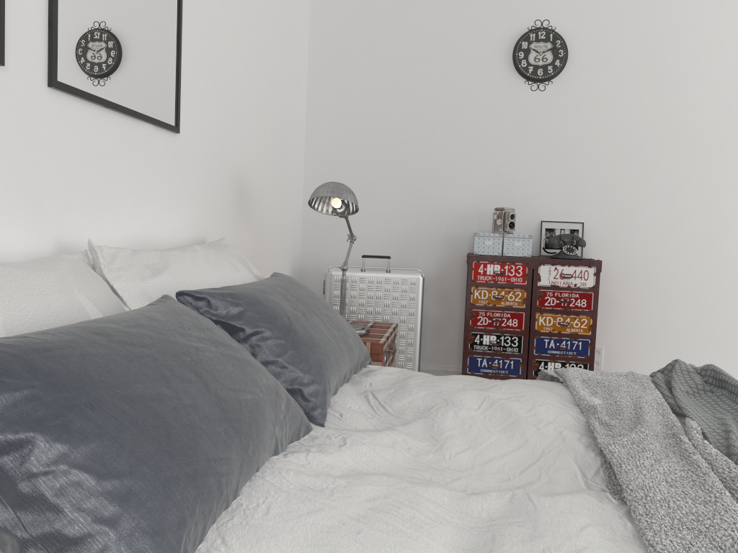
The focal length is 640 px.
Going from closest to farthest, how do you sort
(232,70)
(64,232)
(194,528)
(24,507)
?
1. (24,507)
2. (194,528)
3. (64,232)
4. (232,70)

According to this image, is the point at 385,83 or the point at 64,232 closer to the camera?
the point at 64,232

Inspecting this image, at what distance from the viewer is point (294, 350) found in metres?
1.66

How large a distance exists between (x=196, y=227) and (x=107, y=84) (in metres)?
0.77

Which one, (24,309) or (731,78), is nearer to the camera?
(24,309)

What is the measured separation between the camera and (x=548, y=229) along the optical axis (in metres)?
3.92

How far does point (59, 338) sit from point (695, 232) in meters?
3.76

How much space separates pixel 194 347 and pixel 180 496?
387 mm

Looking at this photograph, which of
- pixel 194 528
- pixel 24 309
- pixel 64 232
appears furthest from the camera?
pixel 64 232

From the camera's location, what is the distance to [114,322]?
1.11m

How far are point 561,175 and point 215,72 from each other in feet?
7.32

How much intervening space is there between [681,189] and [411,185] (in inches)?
63.5

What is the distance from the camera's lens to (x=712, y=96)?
12.3ft

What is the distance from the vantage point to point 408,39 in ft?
13.1

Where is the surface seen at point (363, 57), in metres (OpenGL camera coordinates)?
(-0.03, 1.38, -4.03)

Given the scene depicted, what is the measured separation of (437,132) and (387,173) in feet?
1.32

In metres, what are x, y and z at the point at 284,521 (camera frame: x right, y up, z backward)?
(-0.13, -0.37, -0.97)

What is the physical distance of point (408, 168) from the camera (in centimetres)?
403

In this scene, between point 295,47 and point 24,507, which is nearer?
point 24,507

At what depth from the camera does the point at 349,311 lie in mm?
3815

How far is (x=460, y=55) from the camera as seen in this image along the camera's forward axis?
12.9 feet

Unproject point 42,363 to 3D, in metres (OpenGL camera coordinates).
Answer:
(-0.44, -0.12, -0.86)

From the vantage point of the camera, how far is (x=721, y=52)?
3734 mm
